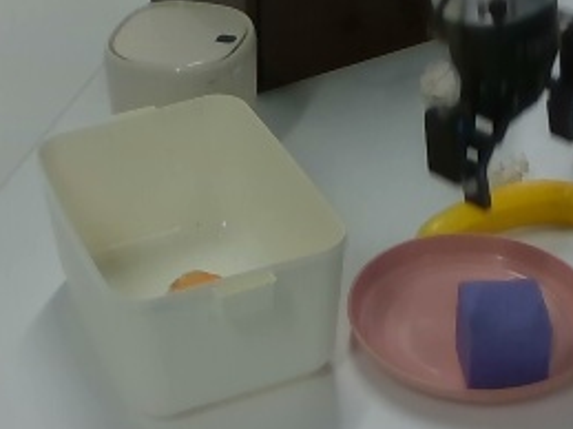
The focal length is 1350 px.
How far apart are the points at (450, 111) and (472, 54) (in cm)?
4.3
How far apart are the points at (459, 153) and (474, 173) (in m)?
0.029
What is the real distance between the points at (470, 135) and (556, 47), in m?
0.088
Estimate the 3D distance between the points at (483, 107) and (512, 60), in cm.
4.5
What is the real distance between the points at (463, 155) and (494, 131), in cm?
2.9
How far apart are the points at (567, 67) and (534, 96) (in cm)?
5.7
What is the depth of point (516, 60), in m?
0.888
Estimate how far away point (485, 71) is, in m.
0.900
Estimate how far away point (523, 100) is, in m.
0.931
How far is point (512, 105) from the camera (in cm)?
92.6
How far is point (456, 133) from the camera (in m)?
0.914
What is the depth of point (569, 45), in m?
0.957
